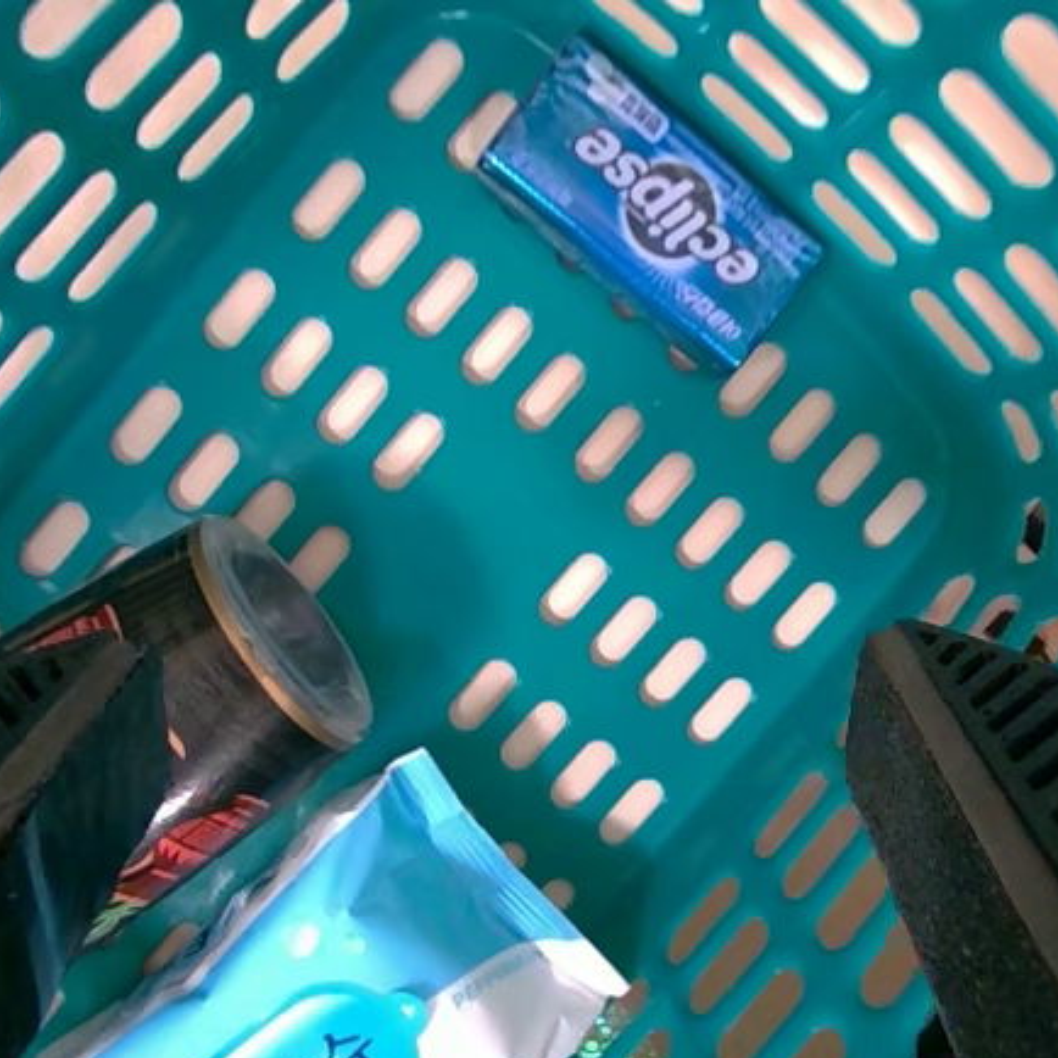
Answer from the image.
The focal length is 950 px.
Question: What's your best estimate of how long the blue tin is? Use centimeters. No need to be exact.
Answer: 8

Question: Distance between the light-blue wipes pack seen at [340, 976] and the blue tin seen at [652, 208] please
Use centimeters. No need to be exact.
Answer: 19

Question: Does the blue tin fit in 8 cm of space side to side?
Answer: yes

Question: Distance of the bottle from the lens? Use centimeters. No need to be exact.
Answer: 18

